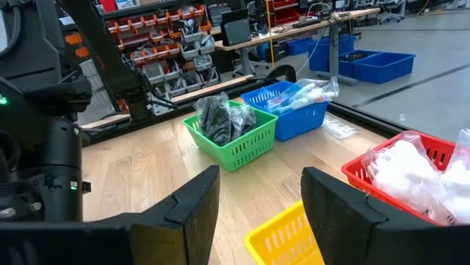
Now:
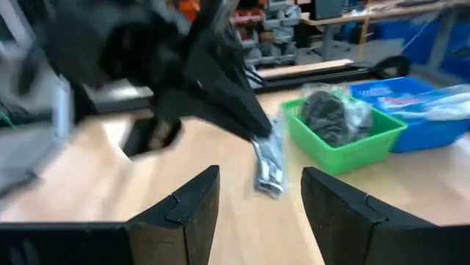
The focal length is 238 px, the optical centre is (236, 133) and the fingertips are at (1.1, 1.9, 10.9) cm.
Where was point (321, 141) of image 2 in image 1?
[212, 143]
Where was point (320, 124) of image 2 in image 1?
[213, 130]
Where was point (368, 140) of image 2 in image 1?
[248, 135]
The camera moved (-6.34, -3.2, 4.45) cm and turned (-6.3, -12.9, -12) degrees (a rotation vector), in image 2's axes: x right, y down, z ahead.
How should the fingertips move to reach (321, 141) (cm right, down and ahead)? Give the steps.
Match in image 1: (212, 143)
Lens distortion: small
With the camera's turn undone = (212, 143) rotated by (6.3, 12.9, 12) degrees = (267, 117)
Parallax in x = 267 - 321 = -54 px
Pixels from centre = 267 - 236 = 31 px
Depth = (focal length · move right - pixels from centre · move ahead) / parallax = (238 · (-6.34) - 31 · 4.45) / (-54) = (-1508.92 - 137.95) / (-54) = -1646.87 / (-54) = 30.5 cm
Right of the camera = (x - centre x) · depth / focal length = (321 - 236) · 30.5 / 238 = 10.9 cm
Down from the camera = (y - centre y) · depth / focal length = (141 - 133) · 30.5 / 238 = 1.0 cm
From the fingertips = (right, down, depth) - fingertips = (10.9, 1.0, 30.5) - (1.1, 1.9, 10.9) = (9.8, -0.9, 19.6) cm
Between the fingers? no
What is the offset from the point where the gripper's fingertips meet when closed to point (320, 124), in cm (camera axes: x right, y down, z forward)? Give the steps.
Match in image 1: (213, 130)
Lens distortion: small
With the camera's turn undone = (213, 130) rotated by (6.3, 12.9, 12) degrees = (270, 105)
Parallax in x = 270 - 320 = -50 px
Pixels from centre = 270 - 236 = 34 px
Depth = (focal length · move right - pixels from centre · move ahead) / parallax = (238 · (-6.34) - 34 · 4.45) / (-50) = (-1508.92 - 151.3) / (-50) = -1660.22 / (-50) = 33.2 cm
Right of the camera ≈ 11.9 cm
Down from the camera ≈ -1.2 cm
From the fingertips = (right, down, depth) - fingertips = (11.9, -1.2, 33.2) - (1.1, 1.9, 10.9) = (10.8, -3.1, 22.3) cm
Between the fingers? no
